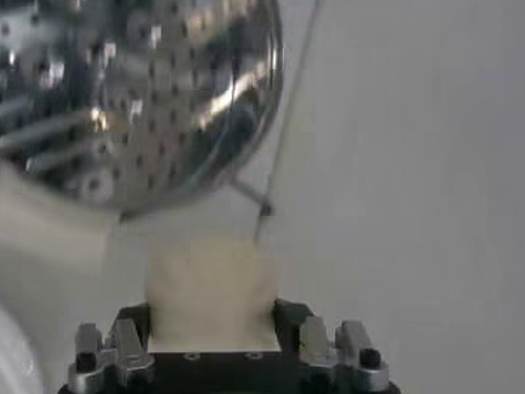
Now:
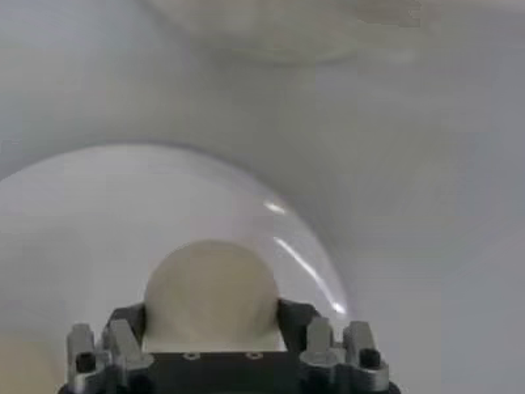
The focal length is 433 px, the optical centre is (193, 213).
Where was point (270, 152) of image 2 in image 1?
[14, 275]
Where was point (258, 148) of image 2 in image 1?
[6, 271]
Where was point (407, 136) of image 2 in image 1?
[121, 279]
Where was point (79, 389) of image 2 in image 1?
on the gripper
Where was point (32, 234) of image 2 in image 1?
out of view
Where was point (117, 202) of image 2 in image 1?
out of view
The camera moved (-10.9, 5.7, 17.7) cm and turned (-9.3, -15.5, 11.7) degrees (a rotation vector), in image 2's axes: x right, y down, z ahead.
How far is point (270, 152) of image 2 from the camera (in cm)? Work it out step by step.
In image 1: (14, 275)
Lens distortion: small
Without the rotation = (14, 275) rotated by (9.3, 15.5, -11.7) degrees = (149, 223)
Parallax in x = 149 - 270 = -121 px
Pixels from centre = 149 - 193 = -44 px
Depth = (focal length * move right - pixels from centre * move ahead) / parallax = (433 * (-10.9) - (-44) * 17.7) / (-121) = (-4719.7 - (-778.8)) / (-121) = -3940.9 / (-121) = 32.6 cm
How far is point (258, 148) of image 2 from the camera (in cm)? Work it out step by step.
In image 1: (6, 271)
Lens distortion: small
Without the rotation = (6, 271) rotated by (9.3, 15.5, -11.7) degrees = (141, 221)
Parallax in x = 141 - 258 = -117 px
Pixels from centre = 141 - 193 = -52 px
Depth = (focal length * move right - pixels from centre * move ahead) / parallax = (433 * (-10.9) - (-52) * 17.7) / (-117) = (-4719.7 - (-920.4)) / (-117) = -3799.3 / (-117) = 32.5 cm
